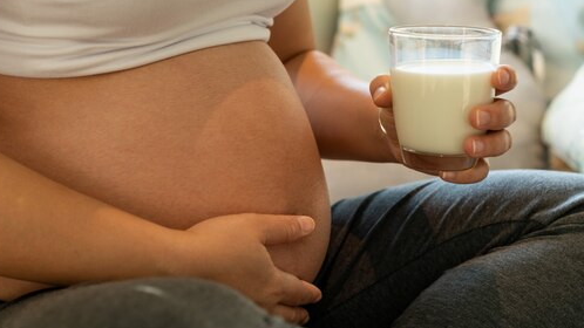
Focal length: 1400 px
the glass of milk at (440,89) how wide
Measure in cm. 7.0 centimetres
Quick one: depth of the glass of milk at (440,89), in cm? 94.0 centimetres
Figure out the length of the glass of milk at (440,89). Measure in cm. 9.8 centimetres
